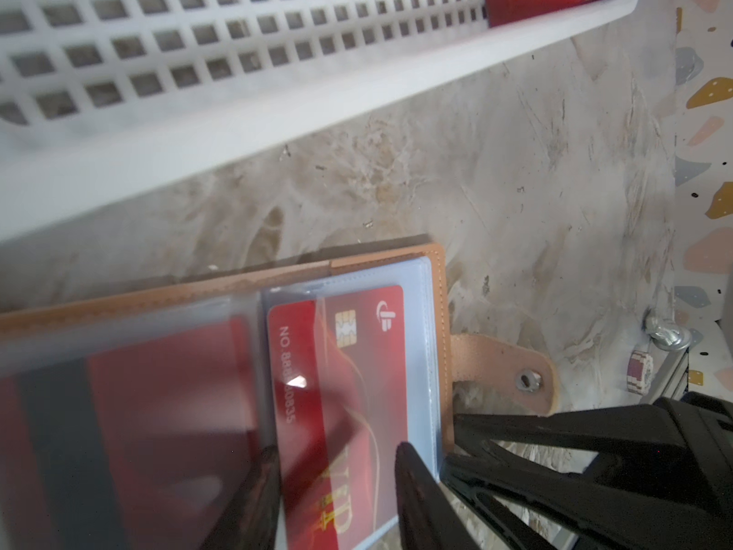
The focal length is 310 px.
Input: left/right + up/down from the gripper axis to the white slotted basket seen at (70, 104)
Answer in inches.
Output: 2.3 to the left and 3.6 up
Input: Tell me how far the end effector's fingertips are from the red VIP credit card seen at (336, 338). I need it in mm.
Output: 35
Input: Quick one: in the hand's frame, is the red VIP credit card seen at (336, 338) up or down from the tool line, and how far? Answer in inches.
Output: 1.1 up
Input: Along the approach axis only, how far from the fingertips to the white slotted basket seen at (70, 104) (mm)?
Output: 15
